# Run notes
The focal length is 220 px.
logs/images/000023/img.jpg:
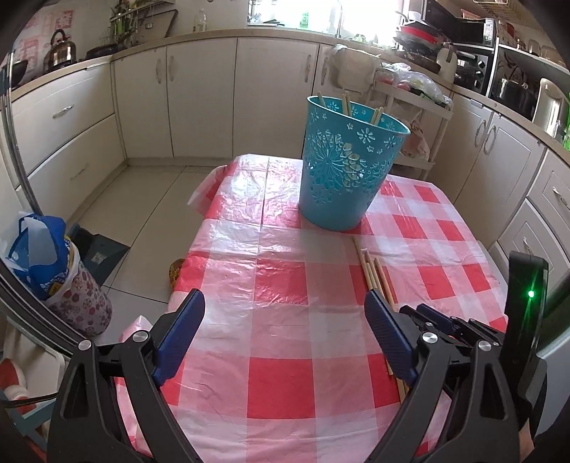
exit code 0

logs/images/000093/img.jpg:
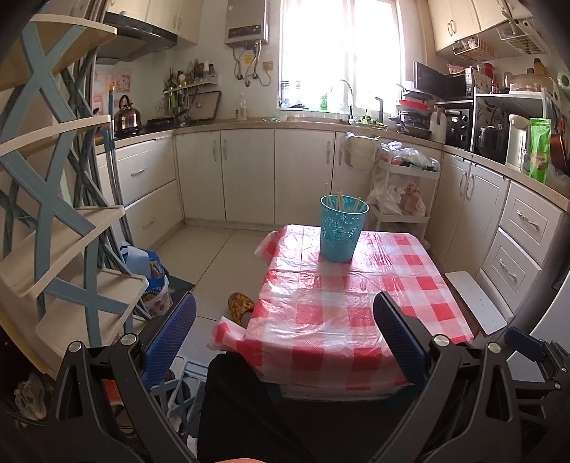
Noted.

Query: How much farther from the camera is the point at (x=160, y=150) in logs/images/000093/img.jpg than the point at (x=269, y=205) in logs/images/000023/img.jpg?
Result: 896 mm.
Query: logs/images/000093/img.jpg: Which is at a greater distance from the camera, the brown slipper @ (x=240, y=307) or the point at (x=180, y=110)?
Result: The point at (x=180, y=110).
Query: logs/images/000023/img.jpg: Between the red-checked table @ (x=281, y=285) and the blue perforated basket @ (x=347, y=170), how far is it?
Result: 143 mm.
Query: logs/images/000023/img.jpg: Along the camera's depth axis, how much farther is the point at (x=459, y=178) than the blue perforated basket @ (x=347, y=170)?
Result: 560 mm.
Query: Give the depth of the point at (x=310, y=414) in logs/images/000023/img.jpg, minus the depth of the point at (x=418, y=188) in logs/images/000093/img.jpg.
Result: -1071 mm.
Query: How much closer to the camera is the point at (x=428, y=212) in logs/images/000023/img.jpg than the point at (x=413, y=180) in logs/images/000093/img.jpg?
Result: 824 mm.
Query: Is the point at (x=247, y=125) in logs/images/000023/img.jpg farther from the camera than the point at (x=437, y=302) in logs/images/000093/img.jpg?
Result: Yes.
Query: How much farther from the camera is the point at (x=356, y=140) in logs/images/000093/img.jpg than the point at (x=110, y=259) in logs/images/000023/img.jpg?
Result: 443 mm.
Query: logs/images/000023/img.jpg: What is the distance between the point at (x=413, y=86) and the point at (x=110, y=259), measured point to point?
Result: 1313 mm.
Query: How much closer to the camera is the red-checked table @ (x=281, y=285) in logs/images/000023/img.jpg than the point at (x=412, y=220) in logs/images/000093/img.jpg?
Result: 897 mm.
